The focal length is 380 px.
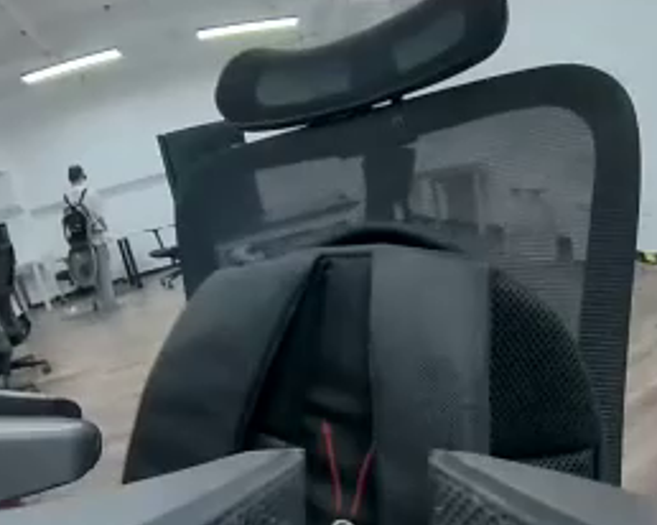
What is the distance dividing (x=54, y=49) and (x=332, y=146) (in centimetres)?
539.3

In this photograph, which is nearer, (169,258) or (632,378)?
(632,378)

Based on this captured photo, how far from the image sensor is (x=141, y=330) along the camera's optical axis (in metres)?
3.25

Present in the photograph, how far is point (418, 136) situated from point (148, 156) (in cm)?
538.7

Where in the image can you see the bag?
(367, 327)

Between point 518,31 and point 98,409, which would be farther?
point 518,31

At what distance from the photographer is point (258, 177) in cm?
47.1

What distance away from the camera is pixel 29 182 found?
4.64 metres

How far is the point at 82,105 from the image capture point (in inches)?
180.35

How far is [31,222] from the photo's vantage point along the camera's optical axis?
4826 millimetres

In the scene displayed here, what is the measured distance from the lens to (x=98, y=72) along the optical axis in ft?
14.90

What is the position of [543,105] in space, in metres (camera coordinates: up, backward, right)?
(0.150, -0.316, 0.202)

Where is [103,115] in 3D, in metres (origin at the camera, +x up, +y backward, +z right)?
(1.950, -4.700, -3.079)

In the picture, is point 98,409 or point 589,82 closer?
point 589,82

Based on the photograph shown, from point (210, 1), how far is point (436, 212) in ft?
16.80

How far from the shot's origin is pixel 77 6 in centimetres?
347.1

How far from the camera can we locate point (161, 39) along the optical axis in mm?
4545

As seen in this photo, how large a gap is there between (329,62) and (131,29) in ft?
16.57
